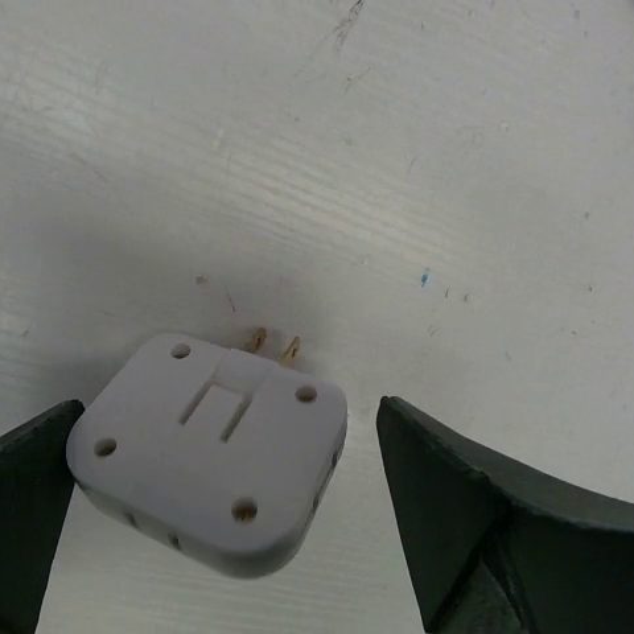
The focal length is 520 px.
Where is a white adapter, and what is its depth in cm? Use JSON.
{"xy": [214, 451], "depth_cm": 12.0}
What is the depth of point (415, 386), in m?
0.188
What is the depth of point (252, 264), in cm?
16.6
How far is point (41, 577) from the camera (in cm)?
11.8
